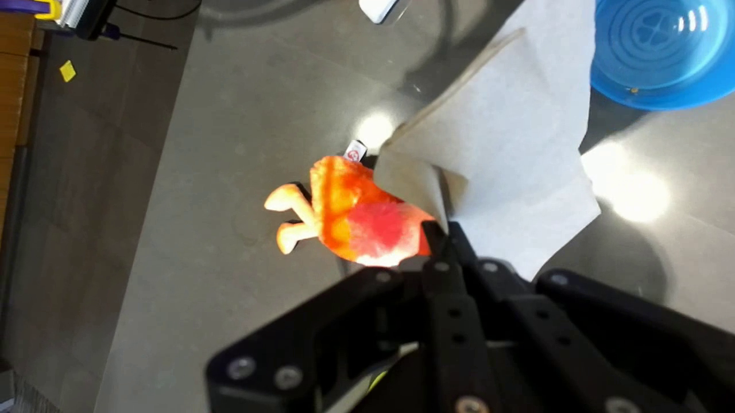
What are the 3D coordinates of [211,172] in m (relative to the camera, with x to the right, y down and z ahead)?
(-0.175, -0.038, 0.471)

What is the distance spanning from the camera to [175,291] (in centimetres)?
51.7

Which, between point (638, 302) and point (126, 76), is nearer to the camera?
point (638, 302)

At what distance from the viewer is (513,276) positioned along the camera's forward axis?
0.124m

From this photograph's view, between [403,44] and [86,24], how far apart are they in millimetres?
515

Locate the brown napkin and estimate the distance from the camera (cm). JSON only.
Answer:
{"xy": [508, 143], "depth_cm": 14.9}

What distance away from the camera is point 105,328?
2.005 metres

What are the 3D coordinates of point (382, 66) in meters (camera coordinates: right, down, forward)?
(0.013, -0.128, 0.385)

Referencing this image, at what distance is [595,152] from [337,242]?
0.711 ft

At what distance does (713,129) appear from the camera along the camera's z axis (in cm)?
30.3

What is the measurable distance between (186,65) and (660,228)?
478 millimetres

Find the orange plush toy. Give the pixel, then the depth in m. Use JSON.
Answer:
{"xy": [338, 200], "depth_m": 0.336}

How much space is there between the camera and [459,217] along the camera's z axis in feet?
0.539

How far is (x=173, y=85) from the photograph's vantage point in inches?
65.06

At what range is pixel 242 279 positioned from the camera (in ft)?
1.564

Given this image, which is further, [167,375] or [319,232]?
[167,375]

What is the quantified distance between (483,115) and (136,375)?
604 mm

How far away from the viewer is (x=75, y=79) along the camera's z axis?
1860mm

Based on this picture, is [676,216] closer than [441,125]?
No
